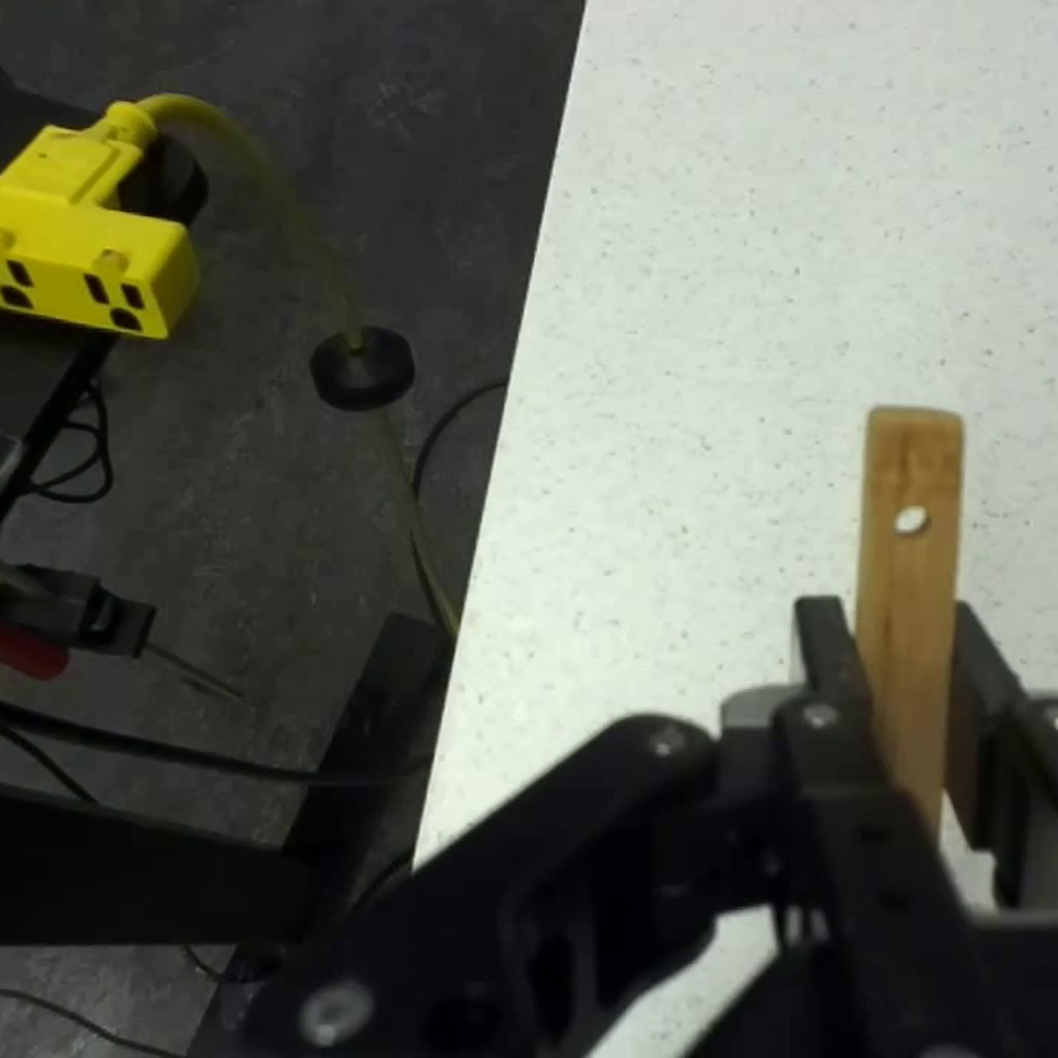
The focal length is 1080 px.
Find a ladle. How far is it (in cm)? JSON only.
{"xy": [911, 472], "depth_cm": 14.7}
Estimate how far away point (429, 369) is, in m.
1.368
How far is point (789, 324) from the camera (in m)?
0.397
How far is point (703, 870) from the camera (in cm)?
12.0
